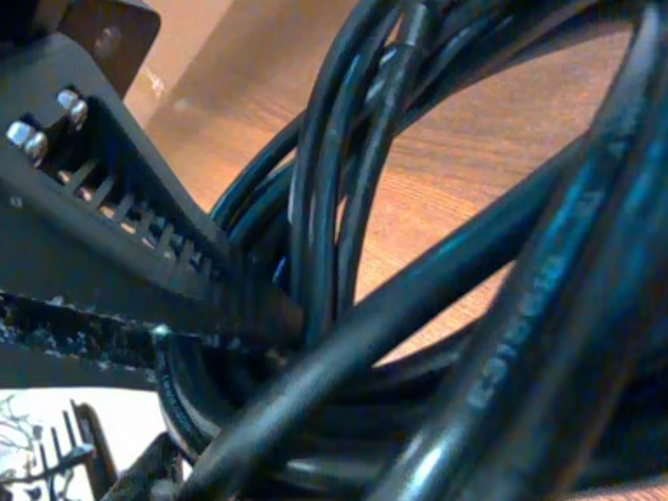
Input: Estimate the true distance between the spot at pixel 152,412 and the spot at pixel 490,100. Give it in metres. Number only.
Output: 0.343
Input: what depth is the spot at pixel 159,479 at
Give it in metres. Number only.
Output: 0.074
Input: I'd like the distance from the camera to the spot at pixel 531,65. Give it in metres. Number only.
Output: 0.378
